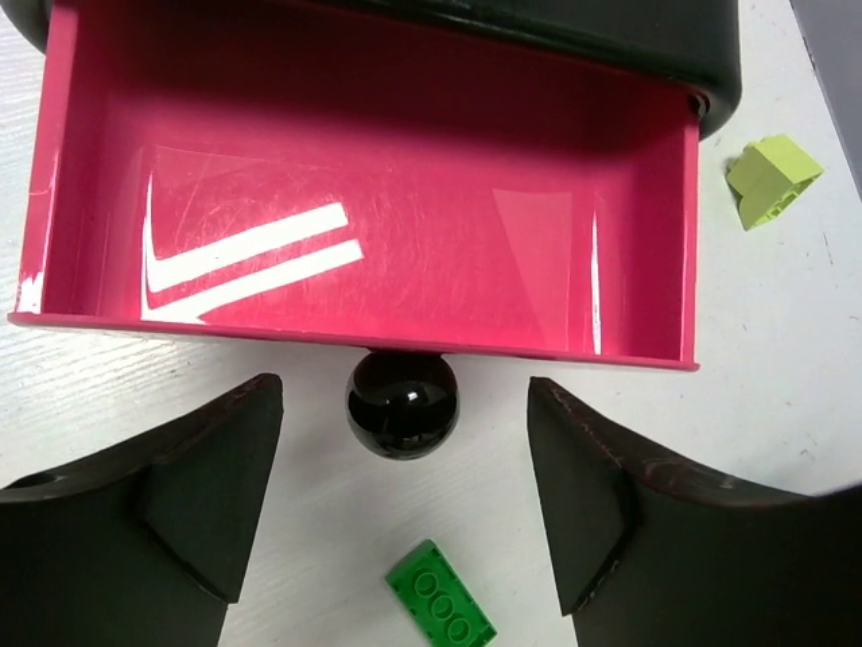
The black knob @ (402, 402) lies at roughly 132 millimeters from the camera.
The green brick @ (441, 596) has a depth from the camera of 283 millimeters.
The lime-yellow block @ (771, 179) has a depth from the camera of 351 millimeters.
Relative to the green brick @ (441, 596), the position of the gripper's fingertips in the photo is higher.
